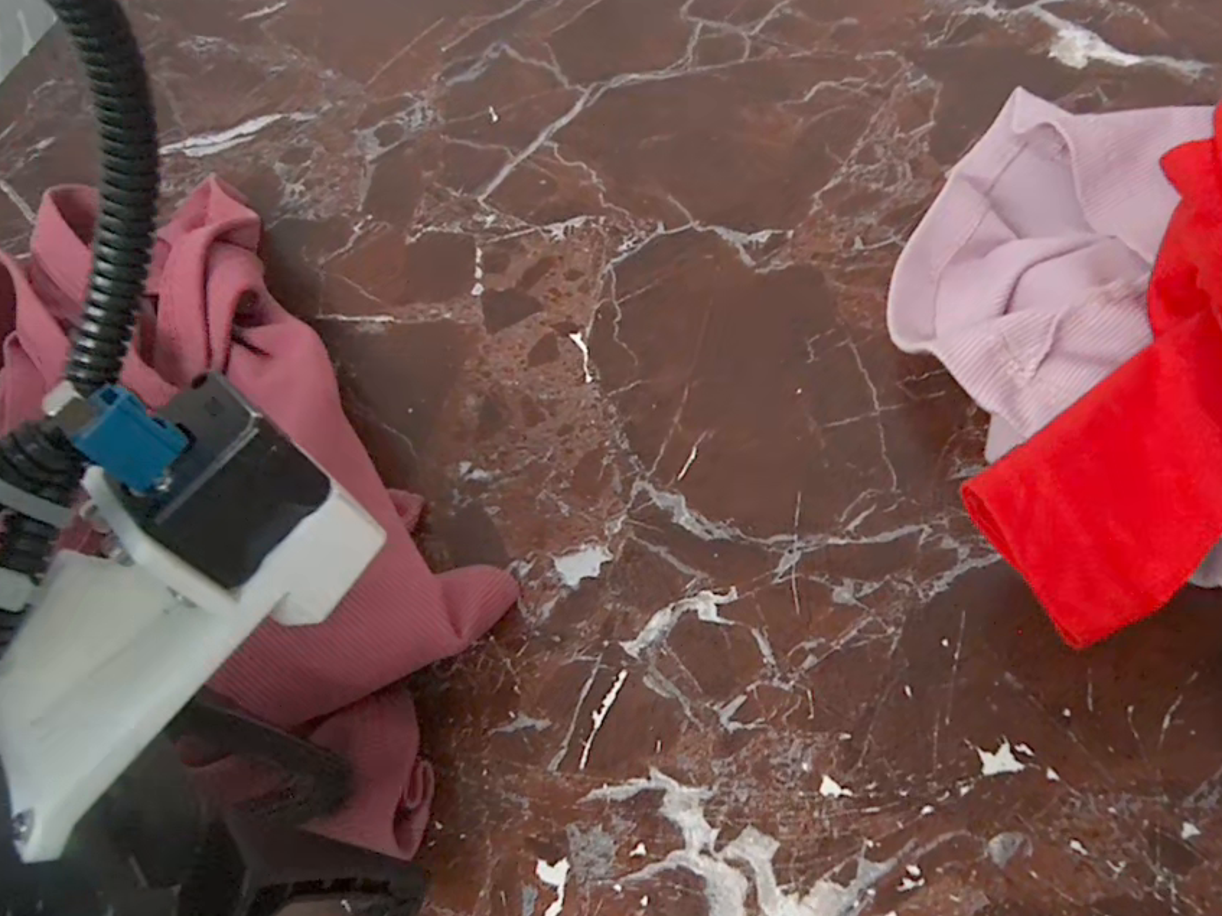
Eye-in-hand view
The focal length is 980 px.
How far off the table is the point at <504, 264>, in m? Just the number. 0.000
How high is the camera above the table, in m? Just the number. 0.291
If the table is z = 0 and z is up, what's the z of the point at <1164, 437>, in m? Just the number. 0.054
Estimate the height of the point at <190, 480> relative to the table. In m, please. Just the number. 0.158
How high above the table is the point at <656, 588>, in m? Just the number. 0.000
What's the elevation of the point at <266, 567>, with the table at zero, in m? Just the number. 0.136
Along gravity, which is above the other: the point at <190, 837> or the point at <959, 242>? point at <190, 837>
